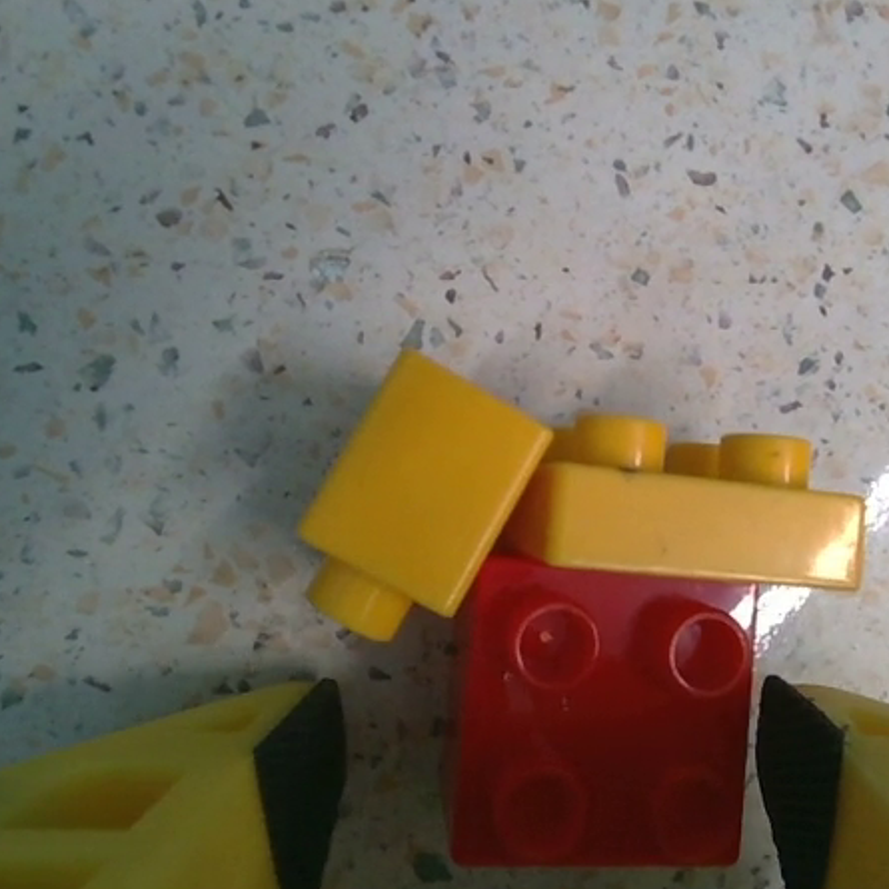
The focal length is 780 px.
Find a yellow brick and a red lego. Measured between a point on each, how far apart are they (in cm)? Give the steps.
Yellow brick: at (406, 518), depth ~ 6.7 cm
Red lego: at (602, 684), depth ~ 7.9 cm
Offset across the image ~ 2.5 cm
Depth offset = 7.9 - 6.7 = 1.2 cm
Distance = sqrt(offset across the image**2 + depth offset**2) = sqrt(2.5**2 + 1.2**2) = 2.8 cm
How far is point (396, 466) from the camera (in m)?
0.067
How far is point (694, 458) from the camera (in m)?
0.091
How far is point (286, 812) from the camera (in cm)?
7.5
